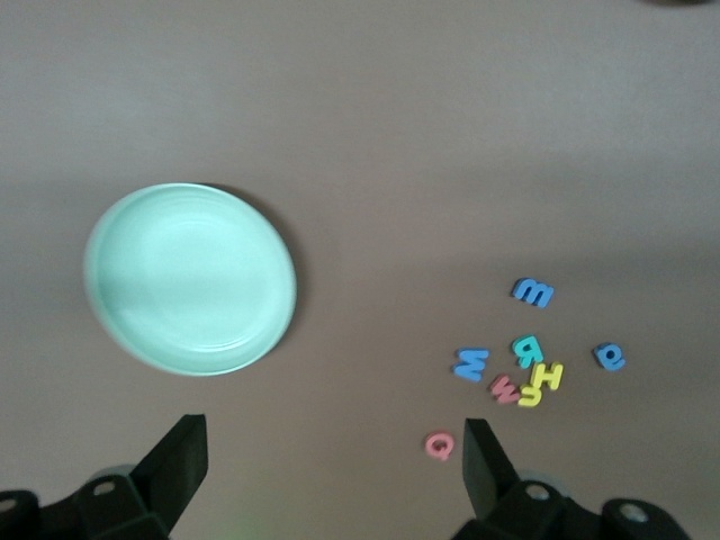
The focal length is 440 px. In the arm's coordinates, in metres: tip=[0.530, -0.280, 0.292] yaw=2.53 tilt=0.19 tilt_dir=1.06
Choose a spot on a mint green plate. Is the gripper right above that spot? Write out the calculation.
Mint green plate: pixel (191, 275)
Going straight down, the gripper lands at: (347, 257)
Error right in the picture: about -0.161 m
Error up in the picture: about -0.015 m
Picture right, in the arm's axes = (cos(yaw), sin(yaw)) = (cos(2.53), sin(2.53)) = (-0.819, 0.574)
Picture up, in the arm's axes = (-sin(yaw), cos(yaw)) = (-0.574, -0.819)
Move = error right * picture right + error up * picture up = -0.161 * (-0.819, 0.574) + (-0.015) * (-0.574, -0.819) = (0.140, -0.080) m
Target = tip + move = (0.530, -0.280) + (0.140, -0.080) = (0.670, -0.360) m
Distance to move = sqrt(0.140^2 + (-0.080)^2) = 0.161 m
Lined up (within 0.02 m)? 0.161 >= 0.02, so no
